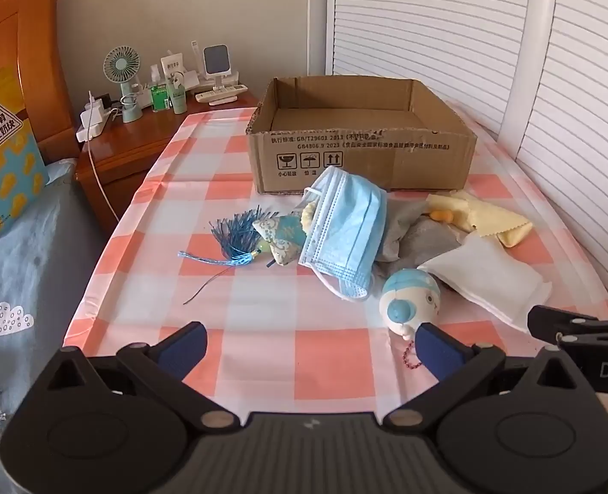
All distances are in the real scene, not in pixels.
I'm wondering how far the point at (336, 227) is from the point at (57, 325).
Approximately 0.464 meters.
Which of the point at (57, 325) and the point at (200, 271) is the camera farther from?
The point at (57, 325).
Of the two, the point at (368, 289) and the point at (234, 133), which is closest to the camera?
The point at (368, 289).
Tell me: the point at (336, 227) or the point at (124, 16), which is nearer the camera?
The point at (336, 227).
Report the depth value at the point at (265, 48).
Approximately 0.924 meters.
